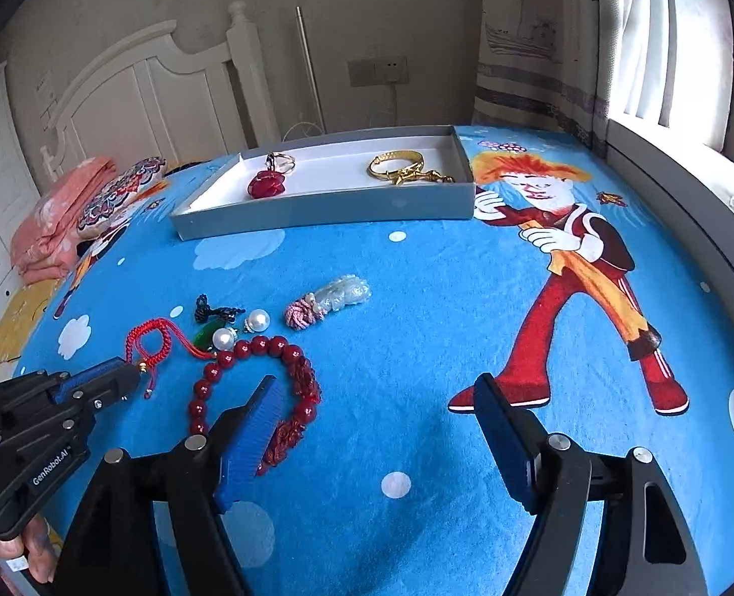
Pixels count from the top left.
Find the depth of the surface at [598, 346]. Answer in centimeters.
13.8 cm
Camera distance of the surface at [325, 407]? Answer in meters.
0.144 m
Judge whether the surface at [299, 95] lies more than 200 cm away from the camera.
no
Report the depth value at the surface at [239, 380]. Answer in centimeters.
16.1 cm
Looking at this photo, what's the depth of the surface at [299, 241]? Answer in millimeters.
244 mm
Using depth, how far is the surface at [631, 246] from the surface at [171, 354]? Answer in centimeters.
36.4 cm
